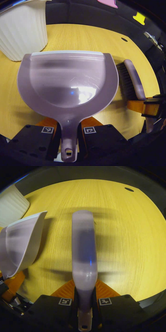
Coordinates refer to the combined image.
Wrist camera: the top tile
- Give me the range from the camera to the point at (x=34, y=127).
A) 3 cm
B) 6 cm
- B) 6 cm
- Nearer to camera: the point at (x=56, y=135), or the point at (x=34, y=67)?
A) the point at (x=34, y=67)
B) the point at (x=56, y=135)
- B) the point at (x=56, y=135)
- Is it the point at (x=50, y=120) or the point at (x=51, y=133) that's closer to the camera?
A) the point at (x=50, y=120)
B) the point at (x=51, y=133)
- B) the point at (x=51, y=133)
- I need to know which of the point at (x=48, y=120) and the point at (x=34, y=69) is farther from the camera.
A) the point at (x=34, y=69)
B) the point at (x=48, y=120)
- A) the point at (x=34, y=69)
- dist the point at (x=34, y=67) to the point at (x=56, y=135)?
A) 21 cm
B) 14 cm
- B) 14 cm
- I need the actual distance from the point at (x=34, y=127) to the point at (x=34, y=69), not the on-screen one.
A) 20 cm
B) 12 cm
- B) 12 cm
- Can you measure the point at (x=50, y=120) to the point at (x=51, y=133)?
A) 4 cm
B) 2 cm
- A) 4 cm
